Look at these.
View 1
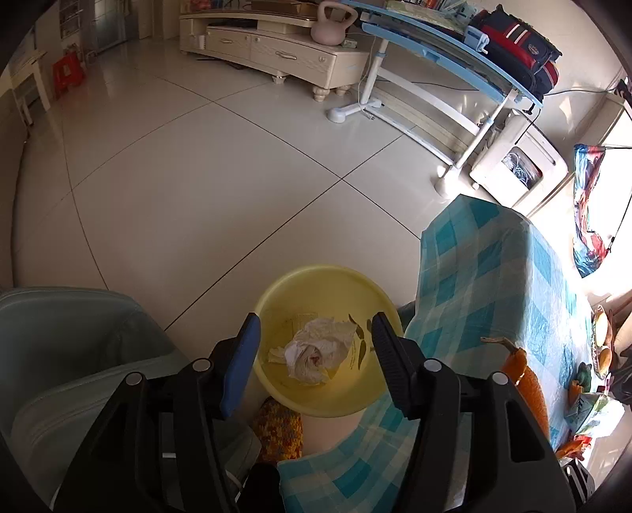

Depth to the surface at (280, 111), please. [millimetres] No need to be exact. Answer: 960
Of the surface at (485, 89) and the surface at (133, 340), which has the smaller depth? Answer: surface at (133, 340)
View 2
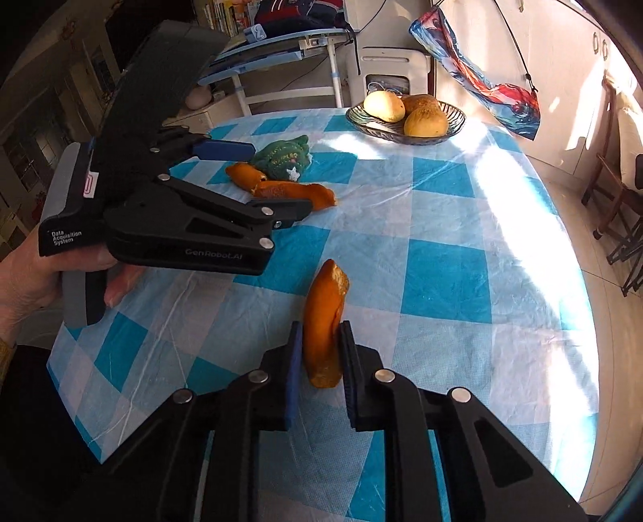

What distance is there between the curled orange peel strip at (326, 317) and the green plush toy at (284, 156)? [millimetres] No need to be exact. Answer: 159
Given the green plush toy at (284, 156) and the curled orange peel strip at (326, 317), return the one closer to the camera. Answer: curled orange peel strip
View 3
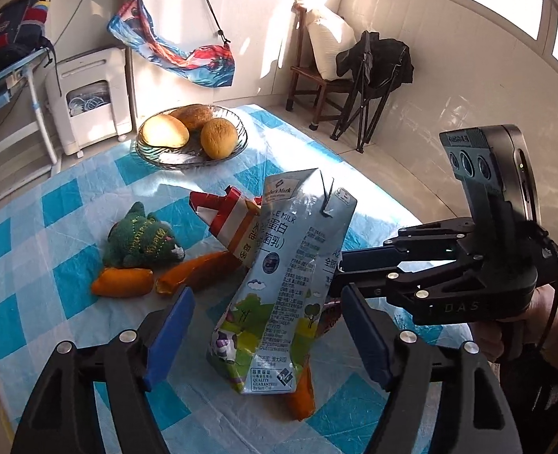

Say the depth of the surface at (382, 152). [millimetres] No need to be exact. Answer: 1306
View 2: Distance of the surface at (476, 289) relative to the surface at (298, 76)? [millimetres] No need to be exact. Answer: 1496
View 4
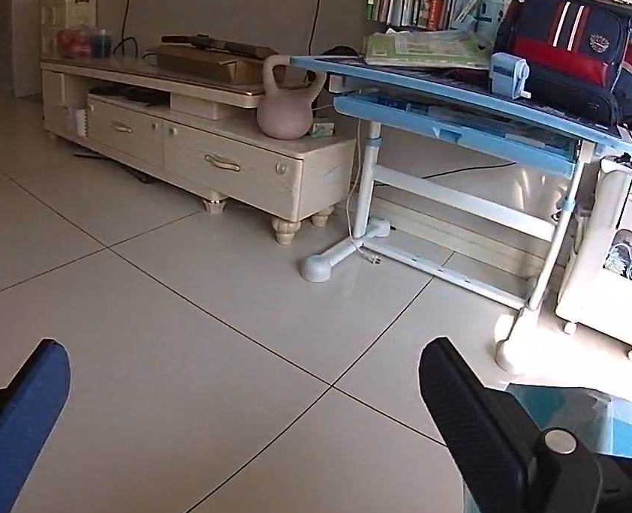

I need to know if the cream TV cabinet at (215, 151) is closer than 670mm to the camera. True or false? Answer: false
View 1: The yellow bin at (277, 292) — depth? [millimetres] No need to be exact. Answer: 332
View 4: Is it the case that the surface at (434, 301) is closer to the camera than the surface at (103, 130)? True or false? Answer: true
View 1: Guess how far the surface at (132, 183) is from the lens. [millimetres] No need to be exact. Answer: 648
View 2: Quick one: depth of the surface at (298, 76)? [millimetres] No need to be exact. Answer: 1098
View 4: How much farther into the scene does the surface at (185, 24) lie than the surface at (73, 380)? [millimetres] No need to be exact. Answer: 974
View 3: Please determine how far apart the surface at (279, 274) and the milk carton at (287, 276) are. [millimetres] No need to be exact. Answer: 5
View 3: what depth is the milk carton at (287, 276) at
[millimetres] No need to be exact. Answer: 123
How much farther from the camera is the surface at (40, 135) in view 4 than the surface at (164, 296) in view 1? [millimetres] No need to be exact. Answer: 1606
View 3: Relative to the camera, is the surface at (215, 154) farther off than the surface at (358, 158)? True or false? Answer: false
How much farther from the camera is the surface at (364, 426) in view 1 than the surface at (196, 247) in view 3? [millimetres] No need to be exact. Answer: 116
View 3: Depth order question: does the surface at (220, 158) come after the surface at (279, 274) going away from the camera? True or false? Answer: true
